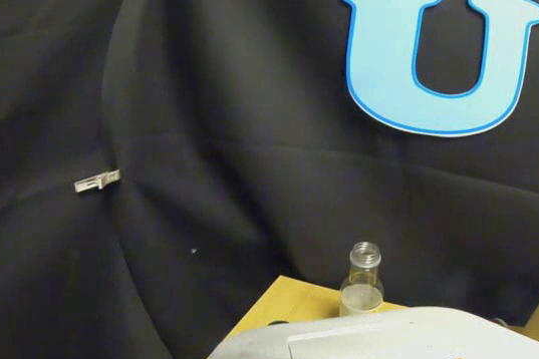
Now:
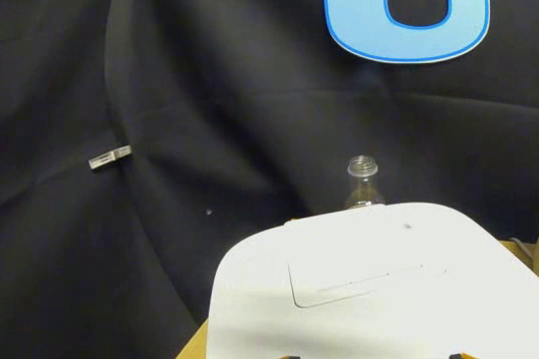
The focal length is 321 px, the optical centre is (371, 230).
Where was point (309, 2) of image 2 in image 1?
[332, 44]
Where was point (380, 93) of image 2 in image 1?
[391, 162]
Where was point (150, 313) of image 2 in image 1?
[124, 343]
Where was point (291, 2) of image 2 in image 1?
[312, 41]
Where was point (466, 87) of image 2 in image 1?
[480, 167]
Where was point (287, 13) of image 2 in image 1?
[305, 56]
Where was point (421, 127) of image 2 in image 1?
[426, 203]
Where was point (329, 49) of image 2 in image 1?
[345, 105]
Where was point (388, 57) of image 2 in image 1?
[406, 125]
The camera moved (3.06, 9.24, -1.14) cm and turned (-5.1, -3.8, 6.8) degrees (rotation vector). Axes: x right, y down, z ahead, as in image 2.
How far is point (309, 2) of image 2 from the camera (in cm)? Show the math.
Match in image 1: (332, 44)
Lens distortion: too large to triangulate
Depth by eye ≈ 41.5 cm
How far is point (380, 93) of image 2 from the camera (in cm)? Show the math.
Match in image 1: (391, 162)
Lens distortion: too large to triangulate
Depth by eye ≈ 50.2 cm
